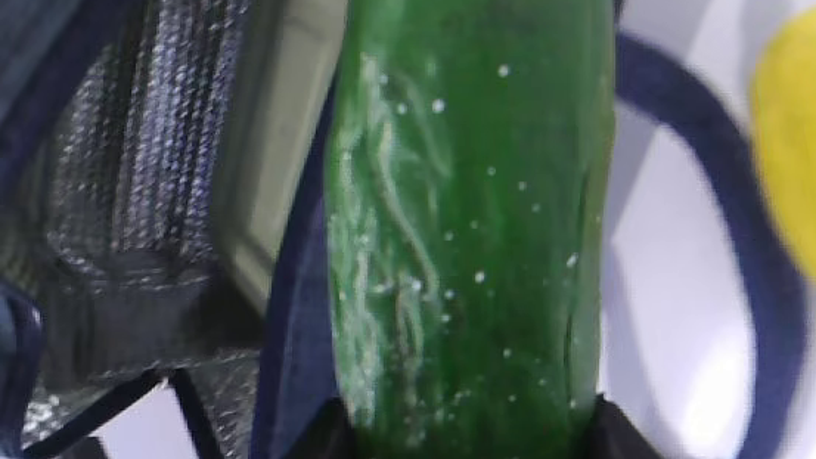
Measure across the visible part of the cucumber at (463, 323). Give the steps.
Physical size ≈ 3.7 cm
Endpoints: (332, 323), (598, 323)
Size in the image = 598 − 332 = 266 px
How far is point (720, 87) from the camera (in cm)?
20.8
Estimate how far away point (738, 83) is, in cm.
20.5
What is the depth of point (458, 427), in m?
0.094
